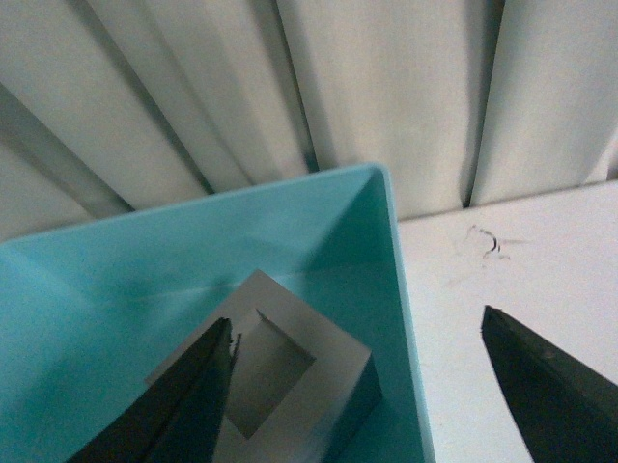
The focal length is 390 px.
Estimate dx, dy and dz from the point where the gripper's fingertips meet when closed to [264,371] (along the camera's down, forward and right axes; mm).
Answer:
(53, 113, -33)

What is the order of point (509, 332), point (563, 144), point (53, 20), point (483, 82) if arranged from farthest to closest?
point (563, 144) > point (483, 82) > point (53, 20) > point (509, 332)

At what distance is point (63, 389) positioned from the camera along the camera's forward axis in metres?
0.337

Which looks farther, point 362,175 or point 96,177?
point 96,177

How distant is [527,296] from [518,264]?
0.089 feet

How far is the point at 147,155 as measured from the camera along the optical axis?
10.52 inches

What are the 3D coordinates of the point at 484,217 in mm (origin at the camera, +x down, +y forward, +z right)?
(-16, 324, 148)

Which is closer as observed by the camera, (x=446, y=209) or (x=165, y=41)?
(x=165, y=41)

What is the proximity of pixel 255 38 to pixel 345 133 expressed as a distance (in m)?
0.080

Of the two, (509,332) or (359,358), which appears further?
(359,358)

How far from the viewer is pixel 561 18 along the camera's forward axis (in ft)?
0.632

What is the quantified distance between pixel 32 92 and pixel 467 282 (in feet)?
1.022

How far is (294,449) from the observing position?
0.184 metres

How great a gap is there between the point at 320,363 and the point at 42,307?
0.276 meters

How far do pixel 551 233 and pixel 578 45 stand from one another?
14.5 cm

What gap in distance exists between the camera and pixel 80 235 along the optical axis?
306mm

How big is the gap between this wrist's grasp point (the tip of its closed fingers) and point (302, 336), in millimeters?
117

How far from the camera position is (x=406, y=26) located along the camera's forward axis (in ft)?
0.674

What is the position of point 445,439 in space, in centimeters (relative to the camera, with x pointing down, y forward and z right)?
(12.7, 23.8, 8.5)

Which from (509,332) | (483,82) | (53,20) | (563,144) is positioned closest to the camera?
(509,332)

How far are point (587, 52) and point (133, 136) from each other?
0.275 m

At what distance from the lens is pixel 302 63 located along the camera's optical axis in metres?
0.213

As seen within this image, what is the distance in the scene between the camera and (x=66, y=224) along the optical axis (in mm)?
326

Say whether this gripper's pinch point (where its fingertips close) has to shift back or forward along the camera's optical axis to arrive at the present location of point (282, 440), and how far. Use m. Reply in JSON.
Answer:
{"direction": "forward", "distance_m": 0.085}

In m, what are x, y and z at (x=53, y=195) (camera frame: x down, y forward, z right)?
(-0.033, 0.303, -0.204)

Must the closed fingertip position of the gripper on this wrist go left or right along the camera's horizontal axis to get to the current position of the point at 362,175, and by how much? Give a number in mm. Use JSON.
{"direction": "right", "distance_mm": 27}

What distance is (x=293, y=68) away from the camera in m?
0.231
